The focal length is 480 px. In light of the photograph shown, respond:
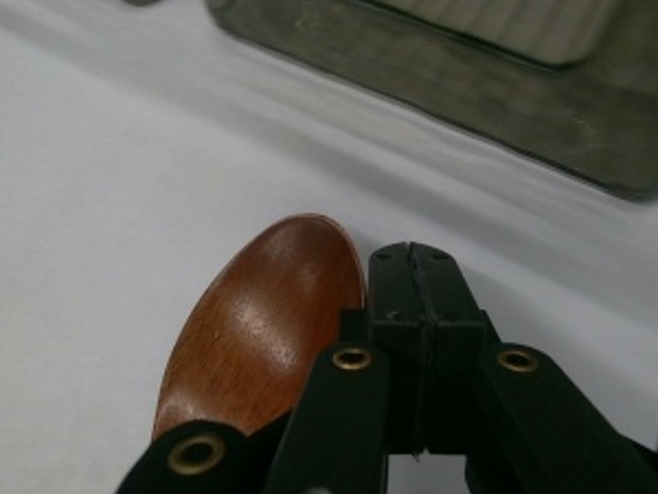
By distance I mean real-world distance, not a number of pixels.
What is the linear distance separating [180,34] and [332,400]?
0.146 m

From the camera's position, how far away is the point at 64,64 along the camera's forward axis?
0.536 ft

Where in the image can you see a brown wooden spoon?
(262, 317)

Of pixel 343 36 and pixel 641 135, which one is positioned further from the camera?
pixel 343 36

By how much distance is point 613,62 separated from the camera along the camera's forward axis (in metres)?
0.091

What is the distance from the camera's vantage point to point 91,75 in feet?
0.525

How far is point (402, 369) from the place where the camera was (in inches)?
2.92

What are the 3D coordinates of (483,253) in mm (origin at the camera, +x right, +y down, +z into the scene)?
(39, 2, 118)

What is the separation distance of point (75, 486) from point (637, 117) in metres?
0.148

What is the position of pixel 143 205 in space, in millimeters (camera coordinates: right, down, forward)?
(-52, -12, 137)

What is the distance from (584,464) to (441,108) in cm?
10.3

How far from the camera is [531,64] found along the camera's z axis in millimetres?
103

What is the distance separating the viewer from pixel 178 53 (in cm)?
16.0

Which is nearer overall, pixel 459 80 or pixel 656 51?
pixel 656 51

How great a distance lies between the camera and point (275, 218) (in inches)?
5.12

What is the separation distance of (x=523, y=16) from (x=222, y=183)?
86 millimetres

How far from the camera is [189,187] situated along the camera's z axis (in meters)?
0.137

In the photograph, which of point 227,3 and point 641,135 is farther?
point 227,3
